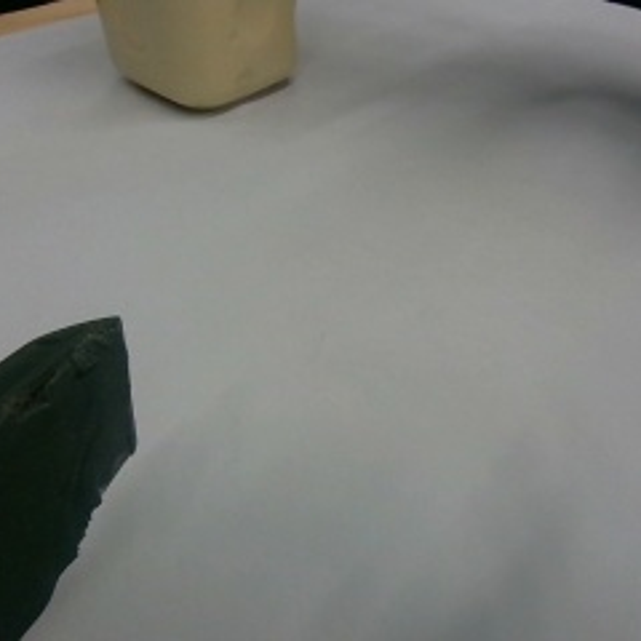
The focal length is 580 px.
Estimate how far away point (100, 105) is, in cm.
30.7
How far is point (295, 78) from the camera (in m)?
0.346
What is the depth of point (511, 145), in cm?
30.5
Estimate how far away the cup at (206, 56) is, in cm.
30.7
